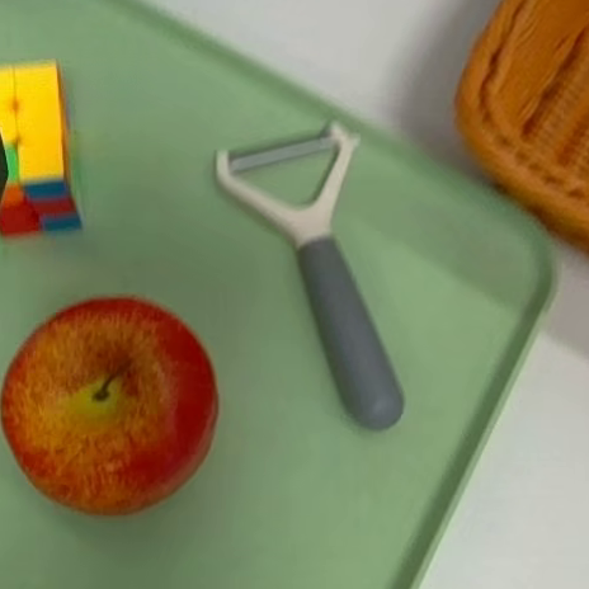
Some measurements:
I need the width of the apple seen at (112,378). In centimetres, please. 7
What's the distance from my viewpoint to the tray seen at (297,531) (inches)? 13
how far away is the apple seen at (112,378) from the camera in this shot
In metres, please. 0.29
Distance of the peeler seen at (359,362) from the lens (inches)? 14
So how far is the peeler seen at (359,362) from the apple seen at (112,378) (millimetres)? 110
